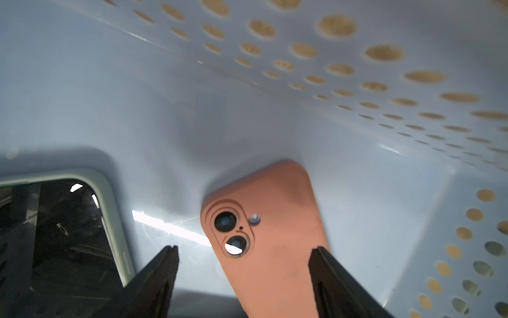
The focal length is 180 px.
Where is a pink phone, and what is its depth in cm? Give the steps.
Position in the image: (262, 224)
Opposite edges: (224, 271), (323, 228)
Size in pixels = √((323 - 224)² + (271 - 228)²) = 108 px
Physical size ≈ 7.1 cm
Distance = focal length × physical size / size in pixels = 180 × 7.1 / 108 = 11.8 cm
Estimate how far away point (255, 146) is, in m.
0.109
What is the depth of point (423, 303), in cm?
13.9
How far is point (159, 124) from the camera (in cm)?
9.7
